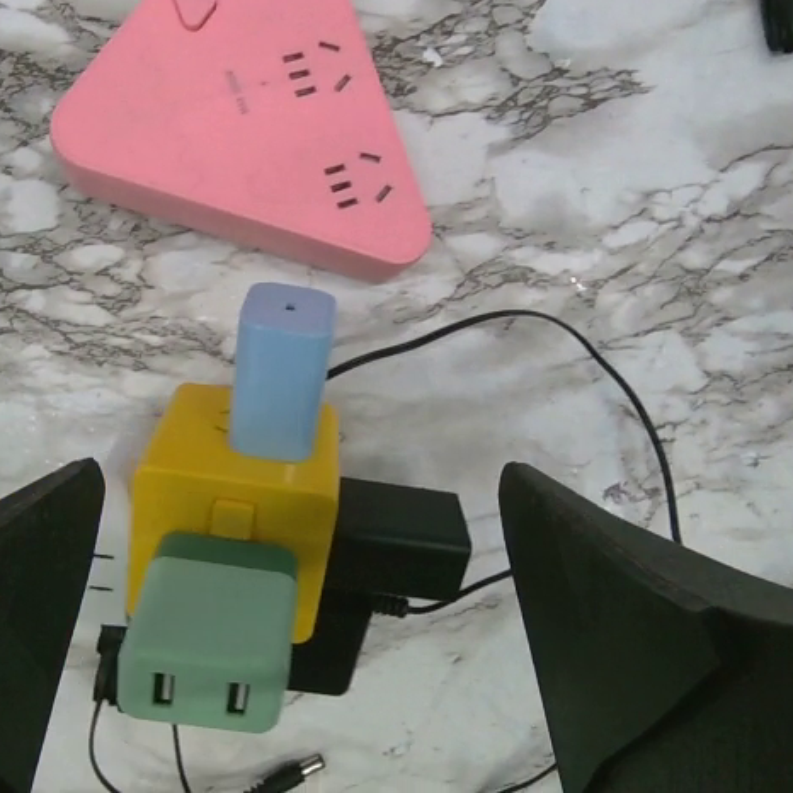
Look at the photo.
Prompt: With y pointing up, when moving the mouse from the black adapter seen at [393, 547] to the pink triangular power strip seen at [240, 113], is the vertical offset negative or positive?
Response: positive

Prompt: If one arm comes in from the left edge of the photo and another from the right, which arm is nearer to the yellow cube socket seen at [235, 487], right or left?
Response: left

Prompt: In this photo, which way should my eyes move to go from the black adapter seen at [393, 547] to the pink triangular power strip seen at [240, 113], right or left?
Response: left

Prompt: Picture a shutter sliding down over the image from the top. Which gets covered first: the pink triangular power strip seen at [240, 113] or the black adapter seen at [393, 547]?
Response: the pink triangular power strip

